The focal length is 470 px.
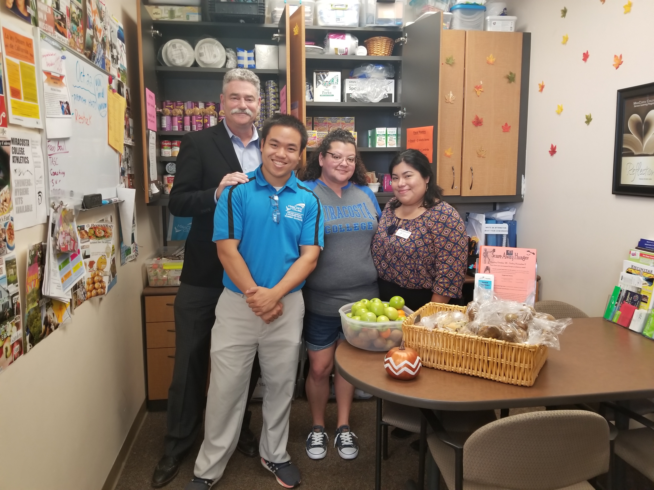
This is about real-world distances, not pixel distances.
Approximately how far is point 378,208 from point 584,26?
1482mm

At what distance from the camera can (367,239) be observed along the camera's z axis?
2197 millimetres

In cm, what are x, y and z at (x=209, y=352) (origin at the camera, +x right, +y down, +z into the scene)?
(-56, 51, 223)

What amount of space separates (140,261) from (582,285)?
97.2 inches

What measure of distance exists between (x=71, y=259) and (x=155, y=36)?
70.8 inches

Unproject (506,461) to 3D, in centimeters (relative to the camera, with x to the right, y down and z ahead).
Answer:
(50, 60, 129)

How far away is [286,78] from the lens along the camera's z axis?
277cm

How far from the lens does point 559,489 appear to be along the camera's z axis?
4.58ft

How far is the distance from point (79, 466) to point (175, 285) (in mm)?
1191

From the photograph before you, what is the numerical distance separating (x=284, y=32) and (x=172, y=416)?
2193 mm

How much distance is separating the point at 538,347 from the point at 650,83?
150 cm

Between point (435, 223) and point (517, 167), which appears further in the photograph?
point (517, 167)

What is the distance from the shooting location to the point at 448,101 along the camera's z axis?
2930 millimetres

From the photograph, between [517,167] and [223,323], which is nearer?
[223,323]

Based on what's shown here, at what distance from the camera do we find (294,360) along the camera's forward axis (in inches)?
79.1

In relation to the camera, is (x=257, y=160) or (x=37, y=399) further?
(x=257, y=160)

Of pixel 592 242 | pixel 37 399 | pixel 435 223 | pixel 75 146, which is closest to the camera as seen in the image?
pixel 37 399

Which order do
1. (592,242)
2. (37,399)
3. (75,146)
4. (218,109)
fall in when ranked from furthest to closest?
1. (218,109)
2. (592,242)
3. (75,146)
4. (37,399)

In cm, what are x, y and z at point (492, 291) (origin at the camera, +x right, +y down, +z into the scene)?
(64, 18, 182)

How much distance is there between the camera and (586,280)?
253 centimetres

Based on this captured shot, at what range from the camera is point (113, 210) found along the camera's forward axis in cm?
216

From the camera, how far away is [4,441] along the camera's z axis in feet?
4.01

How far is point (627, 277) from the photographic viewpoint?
206cm
